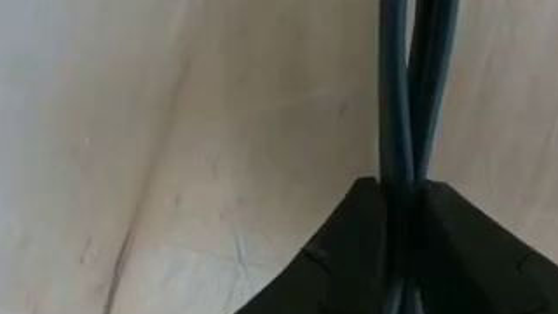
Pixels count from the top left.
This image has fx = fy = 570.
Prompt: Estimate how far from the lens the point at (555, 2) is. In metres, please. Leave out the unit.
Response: 0.098

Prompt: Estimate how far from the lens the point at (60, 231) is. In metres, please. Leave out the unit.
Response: 0.119

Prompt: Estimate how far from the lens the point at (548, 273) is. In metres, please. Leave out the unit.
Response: 0.067

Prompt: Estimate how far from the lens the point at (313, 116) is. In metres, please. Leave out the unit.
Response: 0.108

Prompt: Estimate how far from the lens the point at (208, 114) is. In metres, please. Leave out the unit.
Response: 0.109

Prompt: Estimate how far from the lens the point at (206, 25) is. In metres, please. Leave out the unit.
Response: 0.104

